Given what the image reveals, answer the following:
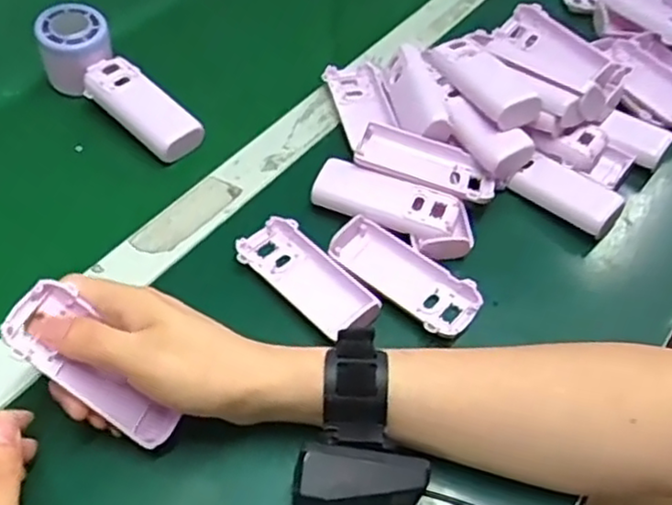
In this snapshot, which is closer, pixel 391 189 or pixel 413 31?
pixel 391 189

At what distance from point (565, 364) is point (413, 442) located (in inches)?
3.69

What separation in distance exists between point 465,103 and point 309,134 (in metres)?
0.128

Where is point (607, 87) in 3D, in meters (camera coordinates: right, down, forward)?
(0.222, -0.135, 0.566)

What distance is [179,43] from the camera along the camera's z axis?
818 millimetres

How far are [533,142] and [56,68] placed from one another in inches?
15.30

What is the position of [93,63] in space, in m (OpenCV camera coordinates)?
(-0.198, -0.154, 0.570)

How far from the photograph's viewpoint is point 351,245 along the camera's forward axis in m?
0.503

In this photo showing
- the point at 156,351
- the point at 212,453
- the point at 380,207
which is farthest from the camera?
the point at 380,207

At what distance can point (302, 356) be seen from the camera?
1.287 ft

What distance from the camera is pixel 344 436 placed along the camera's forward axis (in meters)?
0.377

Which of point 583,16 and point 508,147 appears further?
point 583,16

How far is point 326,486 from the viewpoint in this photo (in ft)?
1.183

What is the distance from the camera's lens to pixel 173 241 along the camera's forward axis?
1.639 feet

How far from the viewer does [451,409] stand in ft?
1.244

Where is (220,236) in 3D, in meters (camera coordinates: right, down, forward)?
(-0.083, -0.012, 0.503)

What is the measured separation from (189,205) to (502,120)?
0.240 meters

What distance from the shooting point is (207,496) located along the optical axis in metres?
0.395

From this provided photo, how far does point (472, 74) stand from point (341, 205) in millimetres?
149

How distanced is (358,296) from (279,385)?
11.3 centimetres

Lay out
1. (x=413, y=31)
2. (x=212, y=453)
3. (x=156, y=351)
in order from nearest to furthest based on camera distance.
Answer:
1. (x=156, y=351)
2. (x=212, y=453)
3. (x=413, y=31)

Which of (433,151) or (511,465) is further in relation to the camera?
(433,151)

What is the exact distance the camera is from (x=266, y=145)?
0.562 m
